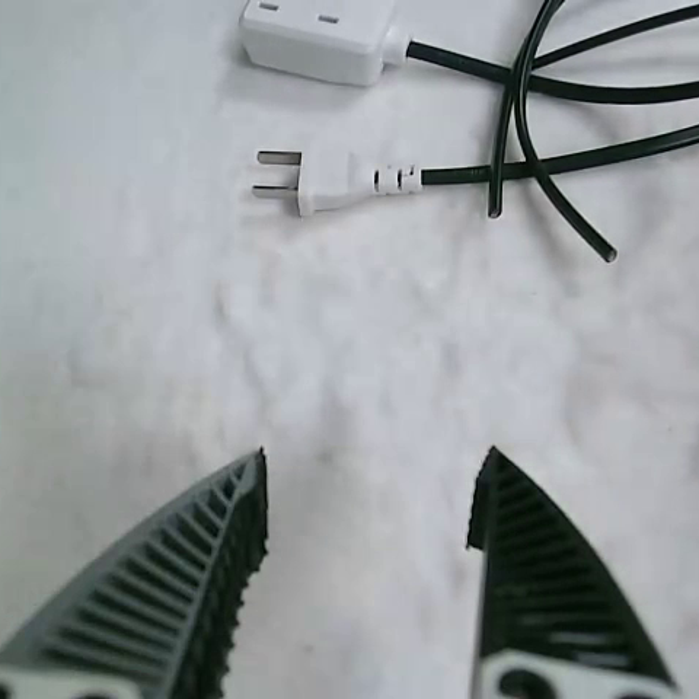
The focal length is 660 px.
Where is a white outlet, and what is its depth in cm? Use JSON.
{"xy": [321, 37], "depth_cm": 21.2}
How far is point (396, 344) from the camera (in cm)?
19.1
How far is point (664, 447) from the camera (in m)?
0.166
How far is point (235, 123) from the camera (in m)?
0.232
